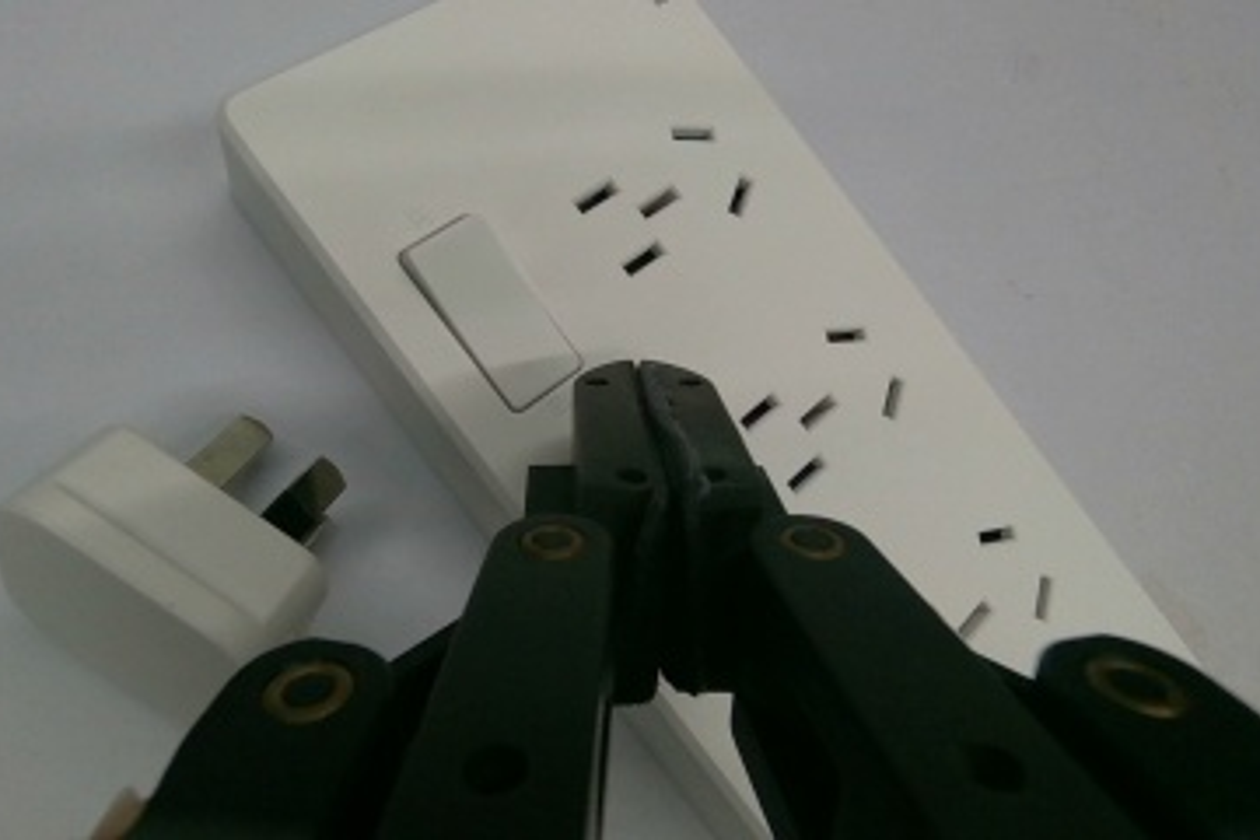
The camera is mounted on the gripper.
estimated depth of the raised rectangular rocker switch: 11 cm
the raised rectangular rocker switch length: 3 cm
